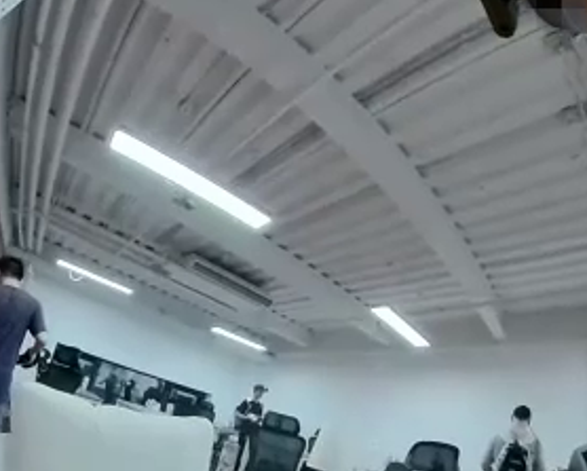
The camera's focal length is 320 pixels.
### How much distance separates the camera from the spot at pixel (127,254)?
Approximately 382cm.

### What's the camera depth reading for the spot at pixel (36,140)?
Approximately 193cm.

### Between the spot at pixel (273,311) and the spot at pixel (195,96), which is nearer the lens?
The spot at pixel (195,96).

### Can you tell how far the spot at pixel (237,324) is from the camera?
Approximately 444cm.

### Please determine how far apart the spot at pixel (311,372) and the spot at pixel (127,254) are.
Approximately 314cm.

### Work out how far the spot at pixel (311,372) is from the camera's viewpoint.
Approximately 451cm.

